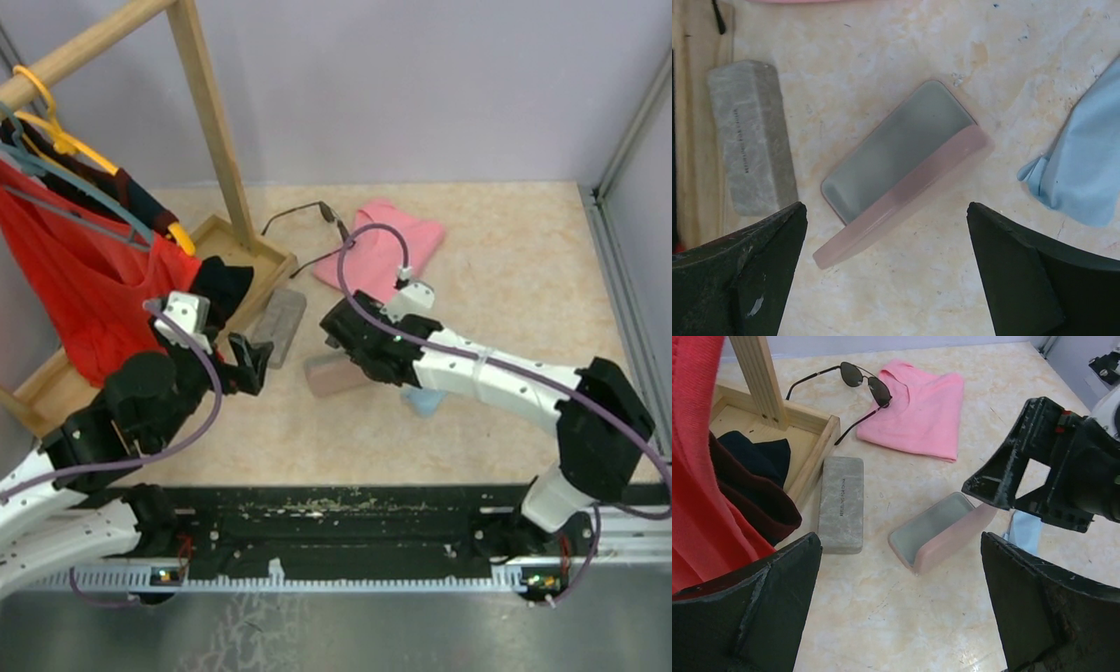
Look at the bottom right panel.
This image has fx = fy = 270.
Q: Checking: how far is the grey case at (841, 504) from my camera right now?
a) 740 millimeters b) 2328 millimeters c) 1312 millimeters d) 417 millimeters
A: d) 417 millimeters
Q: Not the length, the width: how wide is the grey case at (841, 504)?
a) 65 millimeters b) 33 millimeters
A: a) 65 millimeters
